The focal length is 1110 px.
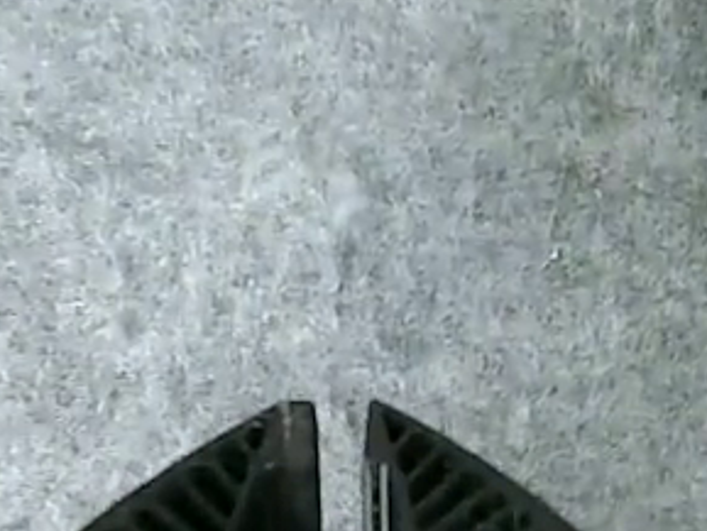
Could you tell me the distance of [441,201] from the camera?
207 millimetres

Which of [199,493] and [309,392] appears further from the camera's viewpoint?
[309,392]

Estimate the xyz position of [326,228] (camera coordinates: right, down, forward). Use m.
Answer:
(-0.005, -0.007, 0.206)

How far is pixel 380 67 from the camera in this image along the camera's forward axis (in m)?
0.205

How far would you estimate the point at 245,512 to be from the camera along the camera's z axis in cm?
11.2

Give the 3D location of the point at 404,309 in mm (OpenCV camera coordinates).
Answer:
(10, 8, 208)

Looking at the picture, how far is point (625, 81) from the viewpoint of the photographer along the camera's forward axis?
209 mm

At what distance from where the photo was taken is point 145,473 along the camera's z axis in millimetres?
206

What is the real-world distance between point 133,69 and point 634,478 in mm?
122

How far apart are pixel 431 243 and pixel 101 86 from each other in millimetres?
67

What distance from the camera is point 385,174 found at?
0.676 ft

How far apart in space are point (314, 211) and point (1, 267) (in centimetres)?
5.7

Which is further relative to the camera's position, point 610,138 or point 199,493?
point 610,138

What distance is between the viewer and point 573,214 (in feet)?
0.688

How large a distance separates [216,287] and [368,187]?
0.034 metres

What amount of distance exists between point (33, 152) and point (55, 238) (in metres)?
0.016

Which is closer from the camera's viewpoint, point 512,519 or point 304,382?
point 512,519

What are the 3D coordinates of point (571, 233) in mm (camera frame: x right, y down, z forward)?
(41, -6, 210)

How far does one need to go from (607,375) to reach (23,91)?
120 mm

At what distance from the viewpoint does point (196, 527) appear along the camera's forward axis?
11.1 cm

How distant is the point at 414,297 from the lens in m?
0.208
